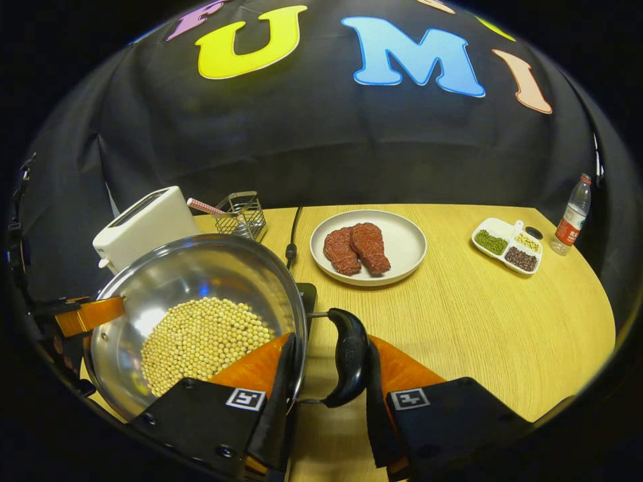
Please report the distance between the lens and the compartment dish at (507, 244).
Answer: 31.7 cm
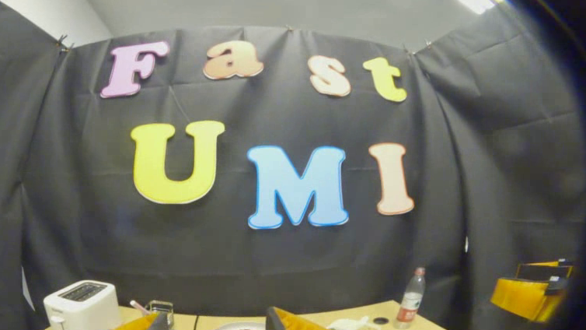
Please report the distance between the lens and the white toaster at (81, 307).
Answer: 32.0 cm
